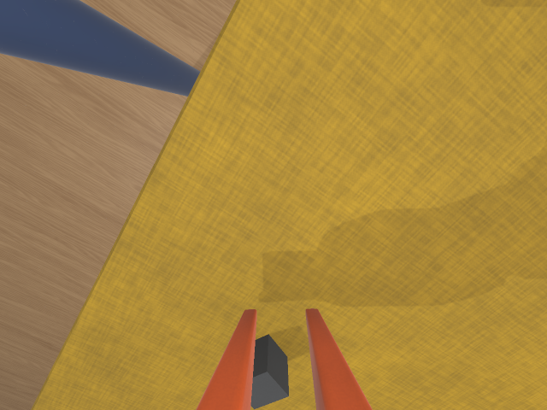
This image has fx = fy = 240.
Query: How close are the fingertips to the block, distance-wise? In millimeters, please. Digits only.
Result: 32
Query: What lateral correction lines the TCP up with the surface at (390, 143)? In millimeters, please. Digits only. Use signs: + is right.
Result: 48
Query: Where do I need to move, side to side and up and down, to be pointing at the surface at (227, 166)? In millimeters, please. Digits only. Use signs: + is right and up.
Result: (-26, 80)
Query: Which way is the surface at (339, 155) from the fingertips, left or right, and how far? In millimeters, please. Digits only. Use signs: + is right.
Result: 26
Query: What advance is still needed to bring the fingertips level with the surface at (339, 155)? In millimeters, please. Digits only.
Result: 10
